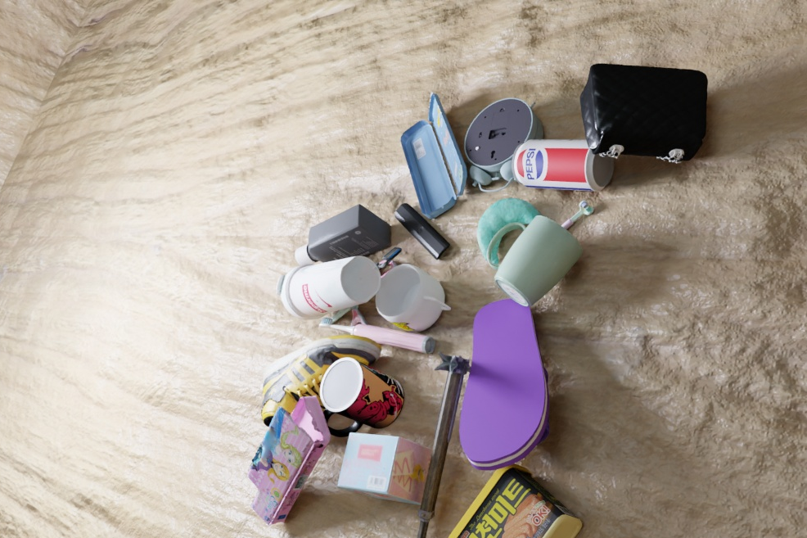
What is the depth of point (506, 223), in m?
1.102
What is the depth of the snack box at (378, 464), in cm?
103.7
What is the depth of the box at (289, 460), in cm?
112.2
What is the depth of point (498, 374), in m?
0.939
